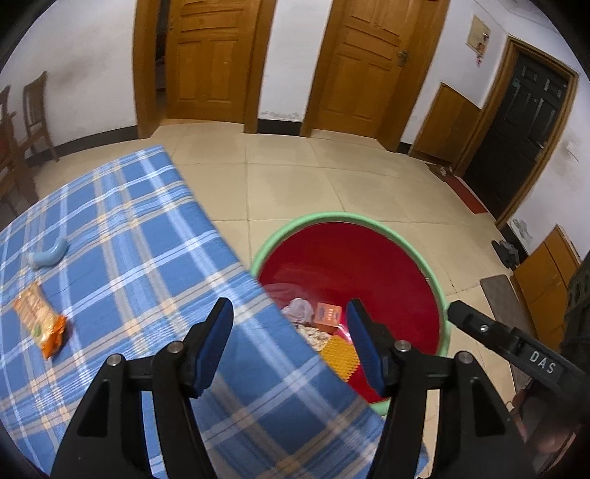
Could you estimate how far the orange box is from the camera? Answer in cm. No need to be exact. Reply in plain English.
It's about 42 cm away.
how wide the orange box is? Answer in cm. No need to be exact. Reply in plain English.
About 5 cm.
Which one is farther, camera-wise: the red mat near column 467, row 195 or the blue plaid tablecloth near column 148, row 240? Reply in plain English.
Farther: the red mat
